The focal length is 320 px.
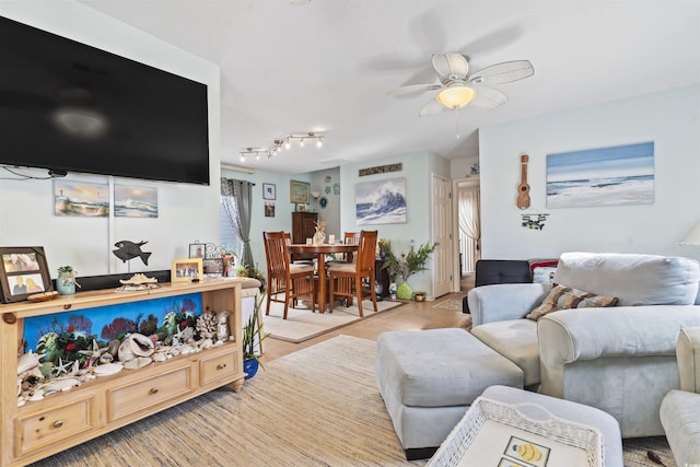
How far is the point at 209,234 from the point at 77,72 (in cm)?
114

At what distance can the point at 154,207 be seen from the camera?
2023 mm

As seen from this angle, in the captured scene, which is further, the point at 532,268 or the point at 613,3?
the point at 532,268

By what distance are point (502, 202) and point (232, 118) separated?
10.7ft

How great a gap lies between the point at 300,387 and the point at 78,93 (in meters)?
2.14

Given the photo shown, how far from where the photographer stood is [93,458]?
58.2 inches

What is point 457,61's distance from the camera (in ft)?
6.62

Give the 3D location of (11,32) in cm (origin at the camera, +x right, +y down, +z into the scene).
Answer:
(-156, -93, 146)

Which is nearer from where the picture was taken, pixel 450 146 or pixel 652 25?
pixel 652 25

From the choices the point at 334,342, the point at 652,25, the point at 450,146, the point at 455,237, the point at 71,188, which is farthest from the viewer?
the point at 455,237

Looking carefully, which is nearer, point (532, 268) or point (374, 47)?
point (374, 47)

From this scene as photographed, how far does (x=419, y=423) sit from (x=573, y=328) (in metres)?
0.81

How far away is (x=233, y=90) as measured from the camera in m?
2.80

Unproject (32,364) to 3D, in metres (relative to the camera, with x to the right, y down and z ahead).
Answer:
(-1.45, 0.60, 1.45)

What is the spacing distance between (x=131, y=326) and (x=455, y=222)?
524cm

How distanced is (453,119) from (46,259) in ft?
12.3

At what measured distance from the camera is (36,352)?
1539mm

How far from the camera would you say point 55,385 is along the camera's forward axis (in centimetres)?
144

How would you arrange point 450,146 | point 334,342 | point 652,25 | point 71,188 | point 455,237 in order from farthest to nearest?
point 455,237
point 450,146
point 334,342
point 652,25
point 71,188

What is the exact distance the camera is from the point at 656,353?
1417mm

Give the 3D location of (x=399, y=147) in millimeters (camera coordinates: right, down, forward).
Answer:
(769, -1336, 4883)

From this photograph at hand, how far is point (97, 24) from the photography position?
1775mm

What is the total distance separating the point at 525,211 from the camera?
11.9 feet
